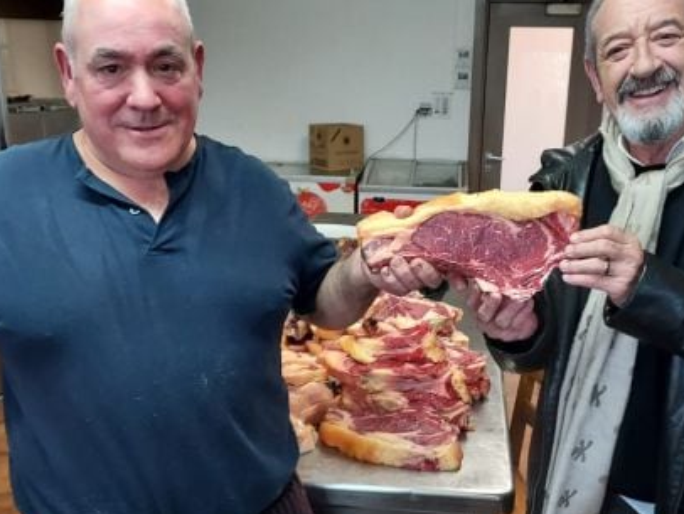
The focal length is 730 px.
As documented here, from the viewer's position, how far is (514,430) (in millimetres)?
2103

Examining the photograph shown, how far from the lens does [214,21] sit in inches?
235

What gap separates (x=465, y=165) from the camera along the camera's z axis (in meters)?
5.86

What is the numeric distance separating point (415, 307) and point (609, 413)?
0.85 metres

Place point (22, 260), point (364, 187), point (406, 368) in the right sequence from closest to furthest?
point (22, 260) < point (406, 368) < point (364, 187)

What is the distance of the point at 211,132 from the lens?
20.4 ft

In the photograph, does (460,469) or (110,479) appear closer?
(110,479)

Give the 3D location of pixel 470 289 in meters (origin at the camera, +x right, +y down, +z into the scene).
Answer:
(0.25, 0.06, 1.39)

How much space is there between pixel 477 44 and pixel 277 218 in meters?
4.70

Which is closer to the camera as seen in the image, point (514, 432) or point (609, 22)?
point (609, 22)

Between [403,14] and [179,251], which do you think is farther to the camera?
[403,14]

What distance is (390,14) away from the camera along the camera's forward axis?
5.76 m

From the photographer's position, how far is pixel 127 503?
1.25 m

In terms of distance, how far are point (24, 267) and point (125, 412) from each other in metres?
0.28

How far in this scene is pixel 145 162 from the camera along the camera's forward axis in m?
1.26

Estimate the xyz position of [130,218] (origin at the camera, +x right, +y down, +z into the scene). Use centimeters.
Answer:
(-35, -6, 126)

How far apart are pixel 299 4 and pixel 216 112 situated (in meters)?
1.09

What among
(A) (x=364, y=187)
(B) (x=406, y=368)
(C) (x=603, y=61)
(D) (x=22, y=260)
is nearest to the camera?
(D) (x=22, y=260)

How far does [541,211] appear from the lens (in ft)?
4.45

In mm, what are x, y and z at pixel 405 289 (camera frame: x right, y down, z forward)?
(118, 60, 1361)

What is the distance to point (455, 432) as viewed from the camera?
1593mm

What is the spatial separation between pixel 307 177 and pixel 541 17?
2.16 m

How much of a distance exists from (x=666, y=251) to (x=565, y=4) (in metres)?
4.62
